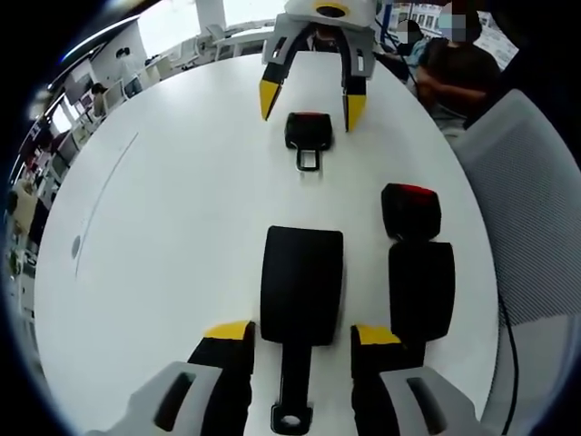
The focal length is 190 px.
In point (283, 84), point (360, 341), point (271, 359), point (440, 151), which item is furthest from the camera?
point (283, 84)

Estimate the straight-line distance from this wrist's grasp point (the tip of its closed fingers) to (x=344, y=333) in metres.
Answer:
0.034

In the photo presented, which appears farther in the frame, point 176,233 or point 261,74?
point 261,74

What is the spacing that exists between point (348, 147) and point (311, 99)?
121mm

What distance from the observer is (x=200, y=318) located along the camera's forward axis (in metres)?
0.127

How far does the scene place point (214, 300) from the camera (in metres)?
0.134

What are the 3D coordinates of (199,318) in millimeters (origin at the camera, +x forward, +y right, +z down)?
(127, -80, 69)

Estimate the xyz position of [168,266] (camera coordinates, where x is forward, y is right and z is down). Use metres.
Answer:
(0.144, -0.120, 0.031)

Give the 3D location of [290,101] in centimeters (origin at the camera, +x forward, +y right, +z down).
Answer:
(23.8, -1.4, -19.5)

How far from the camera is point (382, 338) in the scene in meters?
0.082

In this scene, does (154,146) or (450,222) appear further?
(154,146)

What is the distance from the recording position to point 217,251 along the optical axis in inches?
5.89

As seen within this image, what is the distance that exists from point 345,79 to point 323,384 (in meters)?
0.281

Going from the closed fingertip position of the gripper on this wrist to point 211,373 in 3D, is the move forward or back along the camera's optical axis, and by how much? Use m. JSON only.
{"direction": "back", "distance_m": 0.064}

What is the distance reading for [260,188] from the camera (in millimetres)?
173

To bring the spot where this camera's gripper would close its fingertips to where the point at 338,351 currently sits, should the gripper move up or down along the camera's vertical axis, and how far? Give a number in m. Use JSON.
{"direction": "down", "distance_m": 0.028}

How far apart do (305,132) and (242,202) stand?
0.304 feet

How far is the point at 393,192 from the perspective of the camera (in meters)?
0.142

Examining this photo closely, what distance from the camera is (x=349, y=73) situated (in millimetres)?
149

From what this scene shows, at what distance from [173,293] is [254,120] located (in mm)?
224

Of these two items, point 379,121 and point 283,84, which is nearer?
point 379,121

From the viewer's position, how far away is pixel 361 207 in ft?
0.538

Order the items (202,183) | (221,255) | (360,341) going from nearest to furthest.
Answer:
(360,341), (221,255), (202,183)

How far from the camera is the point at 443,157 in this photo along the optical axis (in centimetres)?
19.7

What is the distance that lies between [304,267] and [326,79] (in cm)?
35.4

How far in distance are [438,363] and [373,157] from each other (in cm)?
21.8

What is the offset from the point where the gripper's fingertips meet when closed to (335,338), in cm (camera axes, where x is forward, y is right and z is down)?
(0.7, 2.2, 1.8)
